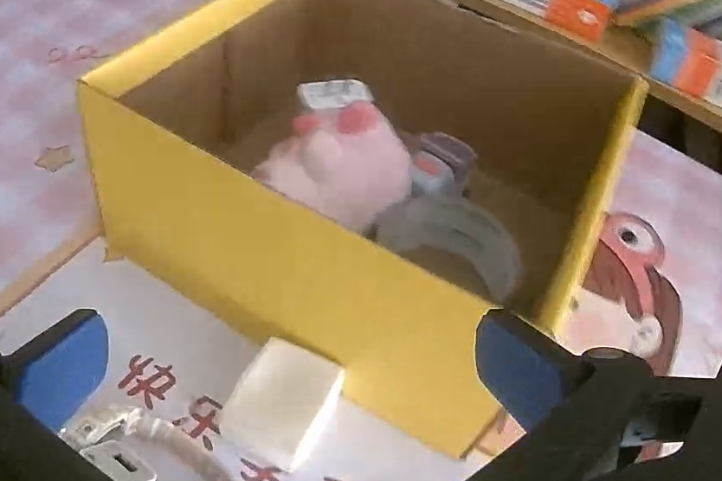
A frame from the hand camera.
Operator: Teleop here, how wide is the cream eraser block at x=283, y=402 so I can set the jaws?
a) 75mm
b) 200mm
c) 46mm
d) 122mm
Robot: c
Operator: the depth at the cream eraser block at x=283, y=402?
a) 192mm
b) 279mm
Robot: b
